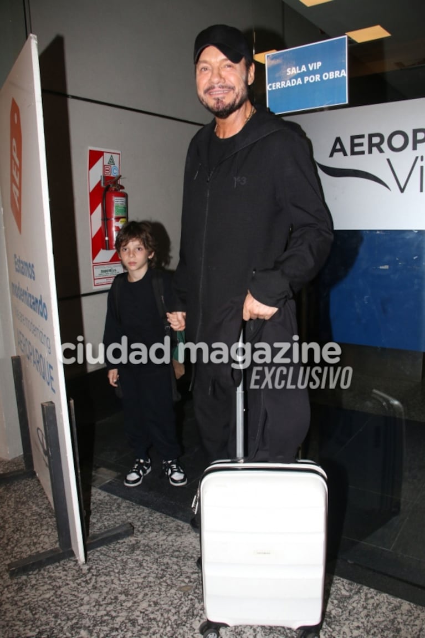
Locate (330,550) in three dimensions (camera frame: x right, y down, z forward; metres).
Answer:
(0.49, 0.97, 2.10)

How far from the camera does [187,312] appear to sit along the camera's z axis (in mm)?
1870

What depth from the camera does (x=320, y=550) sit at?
148 centimetres

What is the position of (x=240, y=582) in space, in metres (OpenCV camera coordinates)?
(0.08, 0.80, 1.53)

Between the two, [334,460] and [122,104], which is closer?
[334,460]

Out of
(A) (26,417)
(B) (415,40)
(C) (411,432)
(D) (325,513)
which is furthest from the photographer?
(C) (411,432)

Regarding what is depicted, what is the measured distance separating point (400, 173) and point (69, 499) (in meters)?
2.01

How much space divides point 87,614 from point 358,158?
88.2 inches

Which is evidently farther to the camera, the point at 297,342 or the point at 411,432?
the point at 411,432

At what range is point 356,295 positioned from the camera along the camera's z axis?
2.82 meters

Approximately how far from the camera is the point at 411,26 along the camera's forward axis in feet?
6.98

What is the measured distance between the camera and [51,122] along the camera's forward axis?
2949 millimetres

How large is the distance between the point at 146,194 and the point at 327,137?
1639 millimetres

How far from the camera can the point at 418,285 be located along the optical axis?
99.3 inches

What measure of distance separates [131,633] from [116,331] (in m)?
1.38

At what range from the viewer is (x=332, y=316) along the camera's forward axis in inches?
117

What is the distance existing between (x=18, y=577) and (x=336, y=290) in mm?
2120

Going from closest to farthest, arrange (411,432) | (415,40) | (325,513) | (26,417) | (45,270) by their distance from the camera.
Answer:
(325,513) < (45,270) < (415,40) < (26,417) < (411,432)

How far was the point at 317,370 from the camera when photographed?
3.56m

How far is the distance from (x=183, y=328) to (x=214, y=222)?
0.53 meters

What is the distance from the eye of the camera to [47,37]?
2.87 meters

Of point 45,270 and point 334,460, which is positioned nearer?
point 45,270

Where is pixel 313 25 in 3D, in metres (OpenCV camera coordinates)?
(0.47, -1.35, 2.29)
